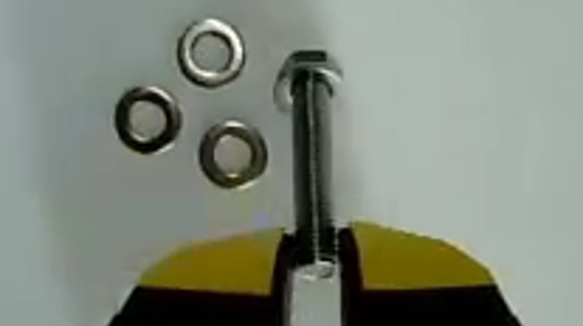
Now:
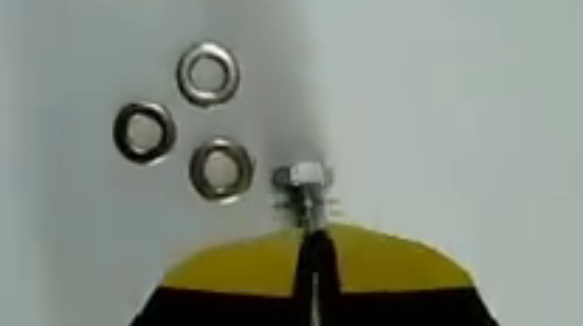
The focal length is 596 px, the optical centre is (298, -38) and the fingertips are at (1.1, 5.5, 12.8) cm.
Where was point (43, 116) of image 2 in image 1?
[45, 113]
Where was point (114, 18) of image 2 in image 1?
[108, 1]
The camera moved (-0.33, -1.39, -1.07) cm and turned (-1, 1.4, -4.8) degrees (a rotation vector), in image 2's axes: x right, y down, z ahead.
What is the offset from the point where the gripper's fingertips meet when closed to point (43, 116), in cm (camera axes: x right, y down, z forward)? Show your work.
Same point in image 1: (45, 113)
Lens distortion: too large to triangulate
Estimated depth ≈ 16.8 cm
Right of the camera ≈ -7.9 cm
Down from the camera ≈ 4.8 cm
From the fingertips = (right, down, depth) - fingertips = (-7.9, 4.8, 16.8) - (1.1, 5.5, 12.8) = (-9.0, -0.7, 4.0) cm
If I closed now, would that point be between the fingertips? no
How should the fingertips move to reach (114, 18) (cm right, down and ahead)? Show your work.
Same point in image 1: (108, 1)
Lens distortion: small
Corrected for the turn = (108, 1) rotated by (1, -1.4, 4.8) degrees = (90, -26)
Parallax in y = -26 - 18 = -44 px
Pixels from centre = -26 - (-38) = 12 px
Depth = (focal length * move down - pixels from centre * move ahead) / parallax = (596 * (-1.39) - 12 * (-1.07)) / (-44) = (-828.44 - (-12.84)) / (-44) = -815.6 / (-44) = 18.5 cm
Right of the camera ≈ -5.9 cm
Down from the camera ≈ 1.8 cm
From the fingertips = (right, down, depth) - fingertips = (-5.9, 1.8, 18.5) - (1.1, 5.5, 12.8) = (-7.0, -3.7, 5.7) cm
If I closed now, would that point be between the fingertips? no
